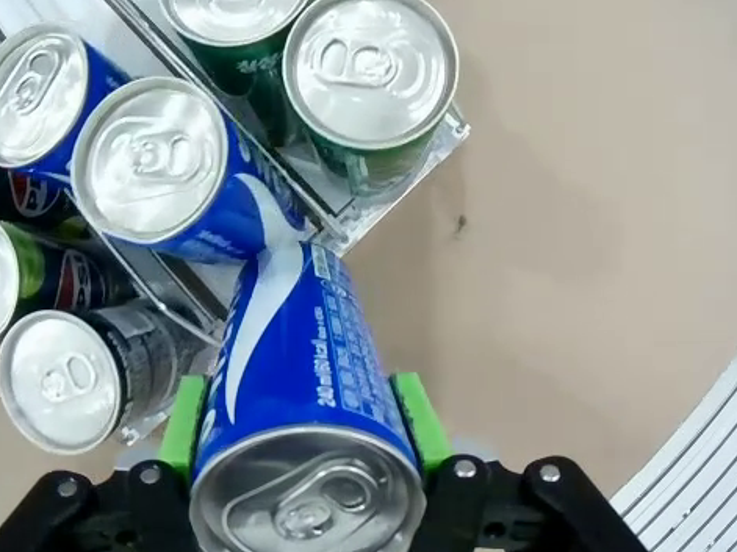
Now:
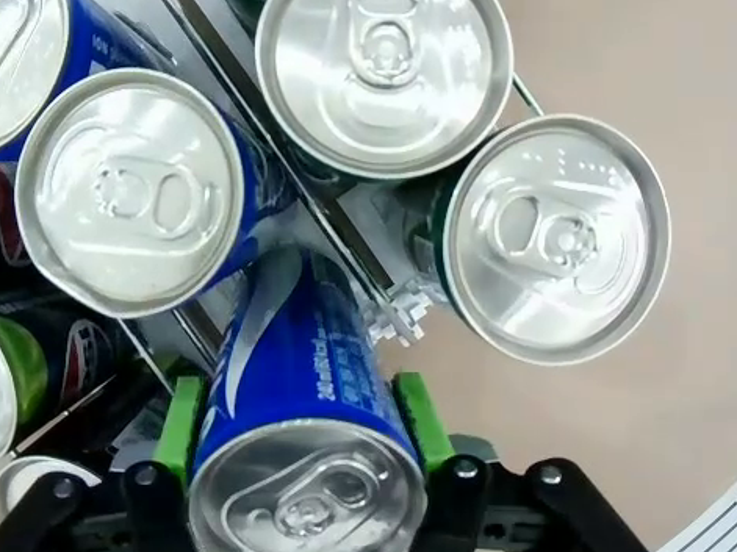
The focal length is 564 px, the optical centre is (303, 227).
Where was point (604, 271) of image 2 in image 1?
[410, 80]
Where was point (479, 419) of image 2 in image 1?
[437, 330]
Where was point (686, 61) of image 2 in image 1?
out of view
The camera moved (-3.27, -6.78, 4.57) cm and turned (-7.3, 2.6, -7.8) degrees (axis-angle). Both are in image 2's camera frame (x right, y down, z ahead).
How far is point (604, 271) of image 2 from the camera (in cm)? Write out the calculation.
Same point in image 1: (410, 80)
Lens distortion: too large to triangulate
Estimated depth: about 10.8 cm
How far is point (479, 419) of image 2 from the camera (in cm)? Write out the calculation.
Same point in image 1: (437, 330)
Lens distortion: too large to triangulate
Estimated depth: about 25.4 cm
